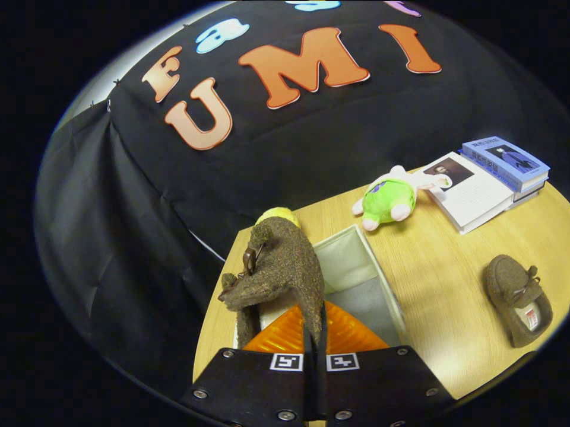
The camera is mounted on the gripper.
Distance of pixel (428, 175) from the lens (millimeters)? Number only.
324
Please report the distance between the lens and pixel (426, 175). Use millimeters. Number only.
329
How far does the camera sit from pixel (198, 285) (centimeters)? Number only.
89.9
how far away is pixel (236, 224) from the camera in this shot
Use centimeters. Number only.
94.5
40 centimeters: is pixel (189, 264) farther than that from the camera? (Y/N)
Y.
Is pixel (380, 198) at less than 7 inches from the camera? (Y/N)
N.
